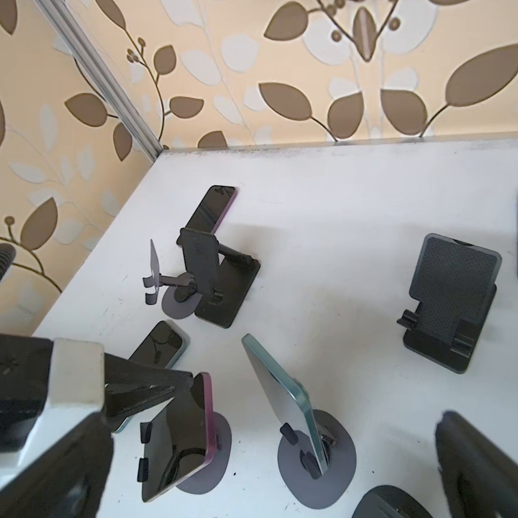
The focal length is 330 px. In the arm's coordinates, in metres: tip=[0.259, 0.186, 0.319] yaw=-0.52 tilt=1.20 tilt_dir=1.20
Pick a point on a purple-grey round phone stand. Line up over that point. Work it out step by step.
Purple-grey round phone stand: at (319, 492)
Spot straight below the gripper: (370, 504)
Offset right in the image ≈ -0.062 m
Offset up in the image ≈ 0.018 m
Image right, in the arm's axes = (cos(yaw), sin(yaw)) = (cos(-0.52), sin(-0.52)) = (0.868, -0.497)
Image up, in the arm's axes = (-sin(yaw), cos(yaw)) = (0.497, 0.868)
Move = offset right × image right + offset up × image up = -0.062 × (0.868, -0.497) + 0.018 × (0.497, 0.868) = (-0.045, 0.046) m
Goal = tip + move = (0.259, 0.186) + (-0.045, 0.046) = (0.214, 0.232) m
Length of the move = √((-0.045)² + 0.046²) = 0.064 m
Already lined up (within 0.02 m)? 0.064 ≥ 0.02, so no
